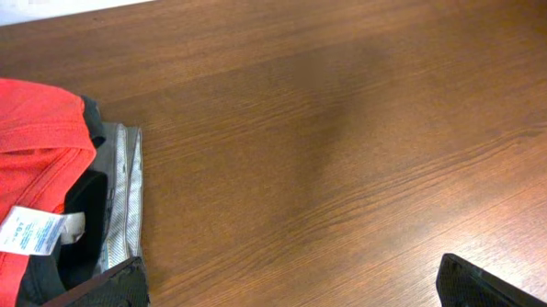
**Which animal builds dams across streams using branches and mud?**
Beavers build dams across streams using branches and mud.

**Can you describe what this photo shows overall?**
A brown wood-grain surface fills most of the view and is mostly bare. A pile of red, black and grey fabric with a white tag sits at the left edge. Dark tips of what look like gripper fingers show at the bottom left and bottom right corners.

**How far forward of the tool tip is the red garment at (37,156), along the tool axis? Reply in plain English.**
Approx. 6.2 inches.

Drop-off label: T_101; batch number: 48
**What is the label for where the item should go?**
T_101

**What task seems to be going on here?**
Probably handling or sorting clothes

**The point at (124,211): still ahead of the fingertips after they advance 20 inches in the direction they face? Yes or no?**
no

